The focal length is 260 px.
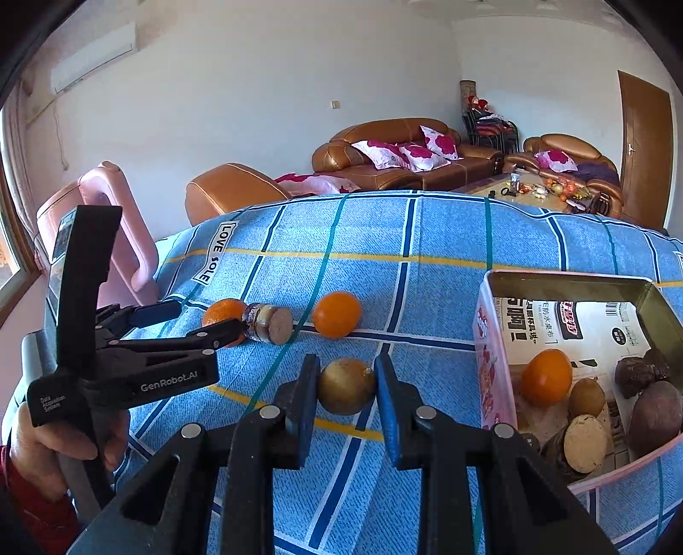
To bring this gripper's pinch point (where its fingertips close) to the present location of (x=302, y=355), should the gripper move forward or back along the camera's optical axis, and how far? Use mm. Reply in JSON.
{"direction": "forward", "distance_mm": 69}

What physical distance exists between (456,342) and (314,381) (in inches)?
4.99

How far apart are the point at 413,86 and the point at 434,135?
87.3 centimetres

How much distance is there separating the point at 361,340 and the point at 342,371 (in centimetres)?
9.6

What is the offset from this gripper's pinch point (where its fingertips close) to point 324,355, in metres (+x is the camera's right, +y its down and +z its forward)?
(-0.016, 0.010, 0.065)

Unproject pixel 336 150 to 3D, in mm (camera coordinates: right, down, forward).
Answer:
(-73, -1297, 2114)

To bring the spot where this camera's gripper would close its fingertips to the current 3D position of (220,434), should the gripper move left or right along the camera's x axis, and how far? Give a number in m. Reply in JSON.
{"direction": "left", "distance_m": 0.038}

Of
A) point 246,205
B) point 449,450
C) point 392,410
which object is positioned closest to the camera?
point 449,450

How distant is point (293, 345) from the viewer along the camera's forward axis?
209 millimetres

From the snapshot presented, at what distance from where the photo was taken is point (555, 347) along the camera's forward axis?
0.494 feet

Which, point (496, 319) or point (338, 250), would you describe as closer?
point (496, 319)

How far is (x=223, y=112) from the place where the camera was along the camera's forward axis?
1601 mm

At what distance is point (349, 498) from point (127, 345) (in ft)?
0.516

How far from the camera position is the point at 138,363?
104 mm

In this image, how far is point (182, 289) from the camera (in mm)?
283

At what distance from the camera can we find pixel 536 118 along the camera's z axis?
230.1 centimetres

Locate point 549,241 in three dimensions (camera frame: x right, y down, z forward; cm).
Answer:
(19.6, -5.0, 19.0)

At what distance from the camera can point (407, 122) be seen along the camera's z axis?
2437mm

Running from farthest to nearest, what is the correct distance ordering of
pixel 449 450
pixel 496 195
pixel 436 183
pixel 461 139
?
pixel 461 139 → pixel 436 183 → pixel 496 195 → pixel 449 450

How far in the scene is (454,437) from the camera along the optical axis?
0.060 m

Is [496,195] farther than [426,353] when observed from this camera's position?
Yes

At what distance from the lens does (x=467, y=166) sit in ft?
7.209

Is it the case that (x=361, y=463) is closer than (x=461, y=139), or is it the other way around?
(x=361, y=463)

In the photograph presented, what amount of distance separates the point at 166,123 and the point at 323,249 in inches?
85.53

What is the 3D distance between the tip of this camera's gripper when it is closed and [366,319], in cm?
9.1

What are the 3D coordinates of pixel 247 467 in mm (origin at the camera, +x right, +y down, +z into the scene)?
(-23, 42, 50)

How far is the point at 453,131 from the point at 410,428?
3.753 metres
